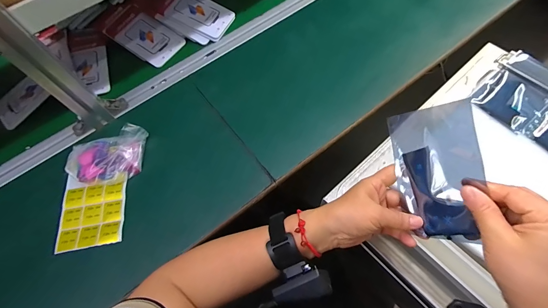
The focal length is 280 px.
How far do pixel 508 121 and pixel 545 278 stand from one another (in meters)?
0.355

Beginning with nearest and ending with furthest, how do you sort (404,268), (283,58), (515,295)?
(515,295), (404,268), (283,58)

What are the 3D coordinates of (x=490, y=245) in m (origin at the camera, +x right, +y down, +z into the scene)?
(0.192, 0.082, 0.250)

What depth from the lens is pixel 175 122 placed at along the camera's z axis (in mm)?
514

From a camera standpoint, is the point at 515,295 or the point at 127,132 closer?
the point at 515,295

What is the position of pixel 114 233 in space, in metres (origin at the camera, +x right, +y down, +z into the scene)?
(-0.245, 0.121, 0.430)

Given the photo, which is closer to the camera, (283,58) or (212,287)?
(212,287)

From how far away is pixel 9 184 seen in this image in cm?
48.9

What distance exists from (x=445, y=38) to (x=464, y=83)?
0.315ft

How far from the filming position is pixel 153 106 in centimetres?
53.2

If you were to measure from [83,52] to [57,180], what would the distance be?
10.86 inches

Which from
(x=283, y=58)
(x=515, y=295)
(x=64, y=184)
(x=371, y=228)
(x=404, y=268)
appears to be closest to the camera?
(x=515, y=295)

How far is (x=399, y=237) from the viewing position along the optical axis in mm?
346

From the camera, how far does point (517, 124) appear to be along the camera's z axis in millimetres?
478

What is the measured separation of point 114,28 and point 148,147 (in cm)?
30.1

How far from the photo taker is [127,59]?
1.913 feet

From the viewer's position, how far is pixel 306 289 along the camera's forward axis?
330 millimetres

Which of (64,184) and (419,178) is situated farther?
(64,184)

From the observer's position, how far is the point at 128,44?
23.28 inches

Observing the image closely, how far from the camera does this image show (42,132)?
1.726ft

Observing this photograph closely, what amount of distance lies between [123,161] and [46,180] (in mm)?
153

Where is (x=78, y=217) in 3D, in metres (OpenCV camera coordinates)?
(-0.311, 0.101, 0.448)

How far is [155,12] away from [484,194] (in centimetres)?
64.8
